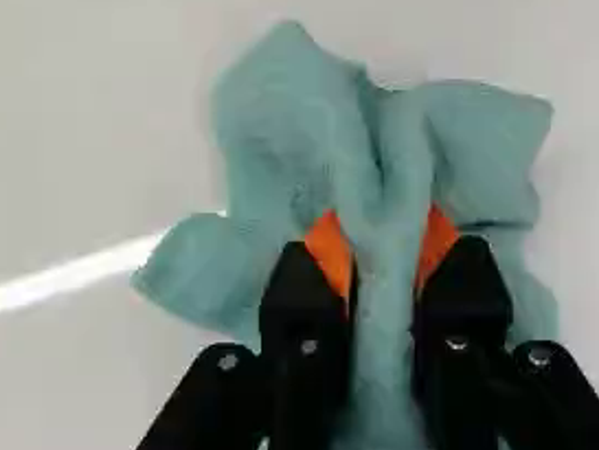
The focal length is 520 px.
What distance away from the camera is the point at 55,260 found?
282 mm

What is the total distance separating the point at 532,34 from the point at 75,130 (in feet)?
0.83

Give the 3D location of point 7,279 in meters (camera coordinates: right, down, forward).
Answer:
(-0.138, 0.024, 0.282)

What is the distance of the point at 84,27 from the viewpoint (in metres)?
0.30

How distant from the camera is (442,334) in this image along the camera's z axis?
13.3 centimetres

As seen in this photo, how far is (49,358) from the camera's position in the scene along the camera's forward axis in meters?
0.27

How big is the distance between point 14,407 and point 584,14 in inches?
13.63

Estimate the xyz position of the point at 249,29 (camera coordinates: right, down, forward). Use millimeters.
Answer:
(-29, -110, 288)

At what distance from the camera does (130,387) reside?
0.27 m

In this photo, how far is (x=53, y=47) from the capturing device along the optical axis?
302 mm

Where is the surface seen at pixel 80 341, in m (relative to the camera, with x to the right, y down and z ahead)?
(-0.099, 0.051, 0.272)

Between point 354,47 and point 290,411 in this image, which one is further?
point 354,47

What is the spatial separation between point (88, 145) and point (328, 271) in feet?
0.62

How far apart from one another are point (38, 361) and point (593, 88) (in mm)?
305

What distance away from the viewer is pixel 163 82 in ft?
0.95

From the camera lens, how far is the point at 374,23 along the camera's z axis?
279 mm

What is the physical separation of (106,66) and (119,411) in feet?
0.57

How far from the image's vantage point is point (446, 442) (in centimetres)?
11.0

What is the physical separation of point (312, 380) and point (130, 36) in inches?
9.51
